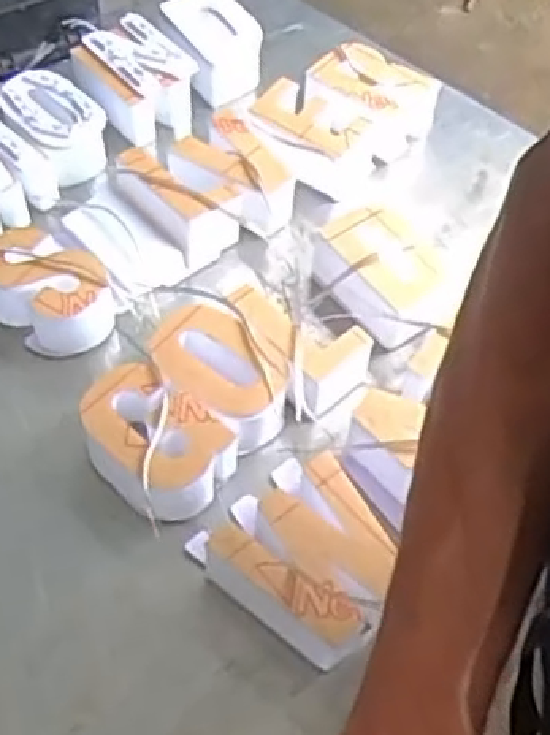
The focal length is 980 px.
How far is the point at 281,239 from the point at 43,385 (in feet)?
0.638

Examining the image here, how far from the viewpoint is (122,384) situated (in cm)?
56.9

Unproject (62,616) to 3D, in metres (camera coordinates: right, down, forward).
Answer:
(-0.115, 0.134, 0.542)

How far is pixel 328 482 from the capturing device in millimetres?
542

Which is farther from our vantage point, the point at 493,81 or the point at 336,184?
the point at 493,81

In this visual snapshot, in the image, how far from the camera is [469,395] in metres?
0.388

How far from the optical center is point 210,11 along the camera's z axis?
0.761 metres

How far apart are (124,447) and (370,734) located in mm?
216

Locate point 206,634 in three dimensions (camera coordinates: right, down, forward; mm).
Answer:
(-37, 142, 538)

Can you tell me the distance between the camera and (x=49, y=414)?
61.2cm

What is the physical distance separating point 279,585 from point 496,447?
172mm

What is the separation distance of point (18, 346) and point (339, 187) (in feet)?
0.860

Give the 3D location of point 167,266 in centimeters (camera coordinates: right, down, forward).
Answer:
(-7.3, -6.9, 66.4)

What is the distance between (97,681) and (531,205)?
331 mm

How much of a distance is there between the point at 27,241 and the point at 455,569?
362 mm

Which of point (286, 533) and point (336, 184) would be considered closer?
point (286, 533)

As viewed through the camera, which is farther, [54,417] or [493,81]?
[493,81]

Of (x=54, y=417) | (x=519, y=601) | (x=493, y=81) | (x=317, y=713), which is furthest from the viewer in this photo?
(x=493, y=81)

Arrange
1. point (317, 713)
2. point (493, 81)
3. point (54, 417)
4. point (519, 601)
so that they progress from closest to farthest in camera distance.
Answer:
point (519, 601) → point (317, 713) → point (54, 417) → point (493, 81)

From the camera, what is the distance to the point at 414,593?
1.302 ft

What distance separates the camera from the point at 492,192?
28.56 inches

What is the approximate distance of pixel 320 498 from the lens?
536 mm

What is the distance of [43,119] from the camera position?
0.677 m
